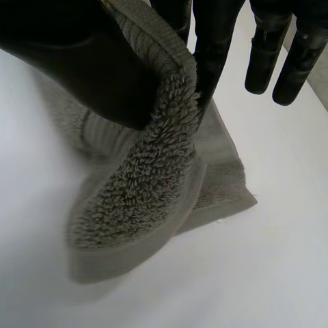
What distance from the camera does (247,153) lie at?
15.78 inches

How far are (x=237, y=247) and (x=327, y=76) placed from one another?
0.531 metres

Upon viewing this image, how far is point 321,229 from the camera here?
1.330 ft

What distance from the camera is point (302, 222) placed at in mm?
390

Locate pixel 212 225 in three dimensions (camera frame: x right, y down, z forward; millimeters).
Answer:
(57, 71, 312)

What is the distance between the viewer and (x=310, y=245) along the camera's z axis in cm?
37.6

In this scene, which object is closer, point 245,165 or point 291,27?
point 245,165

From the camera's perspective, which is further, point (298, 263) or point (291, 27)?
point (291, 27)

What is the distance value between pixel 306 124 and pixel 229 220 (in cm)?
34.8

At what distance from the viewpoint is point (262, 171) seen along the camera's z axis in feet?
1.304

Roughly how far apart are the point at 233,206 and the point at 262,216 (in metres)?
0.053

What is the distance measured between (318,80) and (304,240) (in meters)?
0.447

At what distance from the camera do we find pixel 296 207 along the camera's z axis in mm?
398

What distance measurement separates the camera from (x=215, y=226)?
31.2cm

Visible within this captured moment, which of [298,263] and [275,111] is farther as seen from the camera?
[275,111]

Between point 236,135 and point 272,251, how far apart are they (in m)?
0.174

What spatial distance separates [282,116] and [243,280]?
335mm

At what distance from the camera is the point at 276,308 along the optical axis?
0.307 metres

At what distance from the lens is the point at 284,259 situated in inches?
13.43

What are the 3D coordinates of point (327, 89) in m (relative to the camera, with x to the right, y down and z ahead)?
(0.397, -0.182, 0.627)

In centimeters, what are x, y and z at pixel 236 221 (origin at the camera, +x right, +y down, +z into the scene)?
(9.0, 7.1, 32.9)
